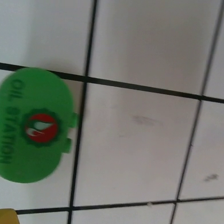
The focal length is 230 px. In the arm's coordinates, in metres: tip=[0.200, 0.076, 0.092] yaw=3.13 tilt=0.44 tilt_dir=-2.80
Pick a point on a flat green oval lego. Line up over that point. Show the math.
Flat green oval lego: at (30, 134)
Going straight down, the gripper lands at: (83, 152)
Offset right in the picture ≈ -0.033 m
Offset up in the picture ≈ 0.026 m
Picture right, in the arm's axes = (cos(yaw), sin(yaw)) = (cos(3.13), sin(3.13)) = (-1.000, 0.012)
Picture up, in the arm's axes = (-sin(yaw), cos(yaw)) = (-0.012, -1.000)
Move = offset right × picture right + offset up × picture up = -0.033 × (-1.000, 0.012) + 0.026 × (-0.012, -1.000) = (0.033, -0.026) m
Goal = tip + move = (0.200, 0.076) + (0.033, -0.026) = (0.233, 0.050) m
Length of the move = √(0.033² + (-0.026)²) = 0.042 m
Lined up to begin with (within 0.02 m)? 0.042 ≥ 0.02, so no
